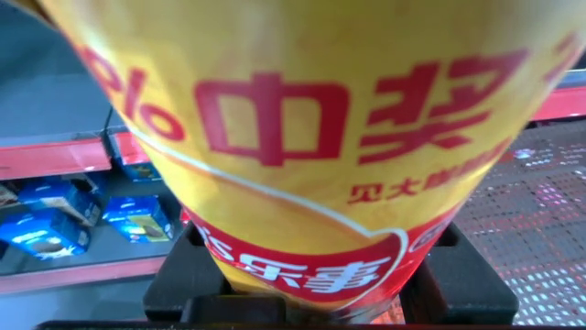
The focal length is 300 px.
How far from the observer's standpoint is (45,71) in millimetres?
435

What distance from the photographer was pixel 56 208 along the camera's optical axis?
24.72 inches

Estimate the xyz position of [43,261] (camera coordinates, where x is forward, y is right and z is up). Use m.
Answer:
(0.693, -0.574, -0.225)

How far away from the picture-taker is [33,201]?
61.8cm

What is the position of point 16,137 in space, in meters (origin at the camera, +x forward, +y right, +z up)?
(0.359, -0.329, 0.032)

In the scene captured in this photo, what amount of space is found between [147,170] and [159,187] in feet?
0.177

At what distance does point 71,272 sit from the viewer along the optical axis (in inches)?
27.17

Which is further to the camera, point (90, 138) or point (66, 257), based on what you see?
point (66, 257)

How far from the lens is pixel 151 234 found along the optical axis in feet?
2.233

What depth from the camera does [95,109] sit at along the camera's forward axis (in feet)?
1.265

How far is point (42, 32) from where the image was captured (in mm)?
490

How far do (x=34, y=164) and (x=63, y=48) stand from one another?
211mm

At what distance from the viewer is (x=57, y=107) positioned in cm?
39.0

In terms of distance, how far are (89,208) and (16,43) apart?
0.369m

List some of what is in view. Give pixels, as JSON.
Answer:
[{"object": "yellow-banded can", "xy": [302, 137]}]

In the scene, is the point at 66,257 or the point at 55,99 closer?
the point at 55,99

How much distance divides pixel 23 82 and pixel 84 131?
0.519 ft
